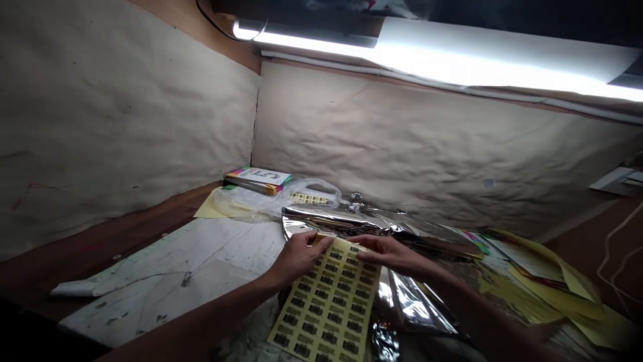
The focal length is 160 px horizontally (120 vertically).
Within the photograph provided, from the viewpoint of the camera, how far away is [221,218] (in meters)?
0.442

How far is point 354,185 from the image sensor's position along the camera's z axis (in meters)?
0.642

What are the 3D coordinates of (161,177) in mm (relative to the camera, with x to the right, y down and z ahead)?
(-348, -11, 358)

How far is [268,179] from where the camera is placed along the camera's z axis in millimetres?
568

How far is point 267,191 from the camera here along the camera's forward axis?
0.569m

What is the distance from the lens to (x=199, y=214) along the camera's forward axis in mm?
431

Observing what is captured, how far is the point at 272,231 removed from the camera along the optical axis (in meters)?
0.428

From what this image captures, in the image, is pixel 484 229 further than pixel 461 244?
Yes

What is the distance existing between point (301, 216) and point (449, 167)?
533mm

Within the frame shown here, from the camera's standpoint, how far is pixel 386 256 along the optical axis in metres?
0.273

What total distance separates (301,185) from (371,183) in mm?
280

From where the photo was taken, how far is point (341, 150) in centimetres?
57.4

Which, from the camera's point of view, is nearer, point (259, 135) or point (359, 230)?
point (359, 230)

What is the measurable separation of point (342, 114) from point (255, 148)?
38.7 centimetres

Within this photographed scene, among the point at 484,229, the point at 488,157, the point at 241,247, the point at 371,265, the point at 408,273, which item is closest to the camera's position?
the point at 408,273

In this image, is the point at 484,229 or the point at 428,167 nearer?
the point at 428,167

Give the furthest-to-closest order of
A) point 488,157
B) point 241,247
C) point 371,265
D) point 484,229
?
point 484,229
point 488,157
point 241,247
point 371,265

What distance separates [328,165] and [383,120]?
0.267 meters

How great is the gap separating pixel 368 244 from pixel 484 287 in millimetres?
365

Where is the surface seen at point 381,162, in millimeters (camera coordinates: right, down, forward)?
(241, -88, 568)

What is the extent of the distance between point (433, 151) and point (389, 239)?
418 mm

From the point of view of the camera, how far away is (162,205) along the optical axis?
16.21 inches

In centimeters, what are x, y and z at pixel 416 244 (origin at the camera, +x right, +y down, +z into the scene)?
(29.9, 24.5, 45.9)
